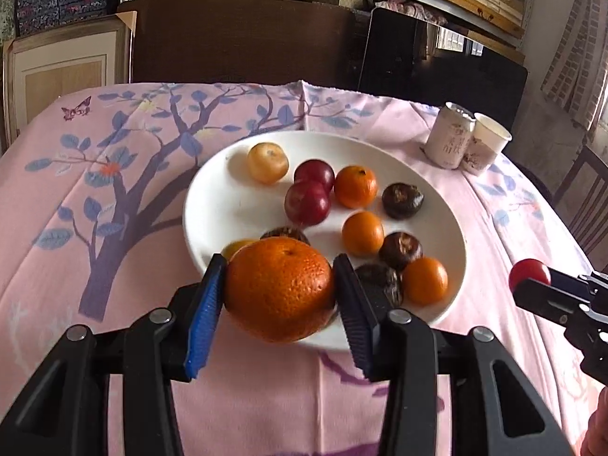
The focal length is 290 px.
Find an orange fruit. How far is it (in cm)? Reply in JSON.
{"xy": [279, 291], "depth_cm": 9.8}
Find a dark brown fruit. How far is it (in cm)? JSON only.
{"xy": [401, 200], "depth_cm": 27.6}
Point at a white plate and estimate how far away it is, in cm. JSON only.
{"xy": [227, 206], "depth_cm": 26.3}
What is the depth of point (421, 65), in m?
0.97
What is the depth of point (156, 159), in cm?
31.1
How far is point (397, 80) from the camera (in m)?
1.00
